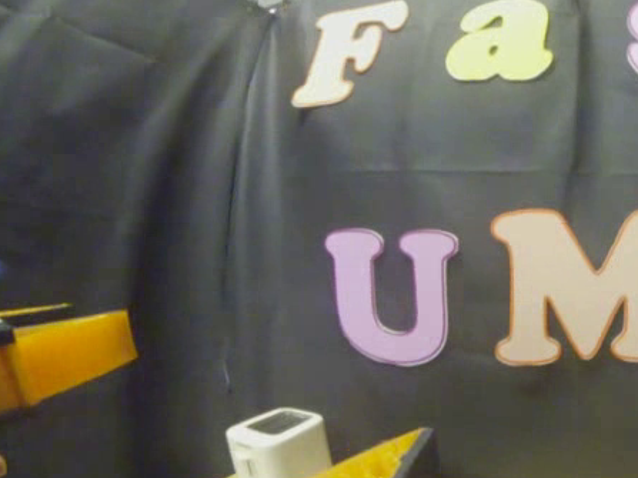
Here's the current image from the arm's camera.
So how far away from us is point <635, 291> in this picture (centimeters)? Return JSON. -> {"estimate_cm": 64}
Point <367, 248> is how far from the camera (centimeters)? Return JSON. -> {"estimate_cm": 92}
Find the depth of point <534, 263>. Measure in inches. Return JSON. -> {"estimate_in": 30}
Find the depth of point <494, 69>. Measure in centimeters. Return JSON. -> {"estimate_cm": 83}
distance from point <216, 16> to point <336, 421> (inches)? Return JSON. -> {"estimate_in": 46}
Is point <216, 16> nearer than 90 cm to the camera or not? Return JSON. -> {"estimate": false}
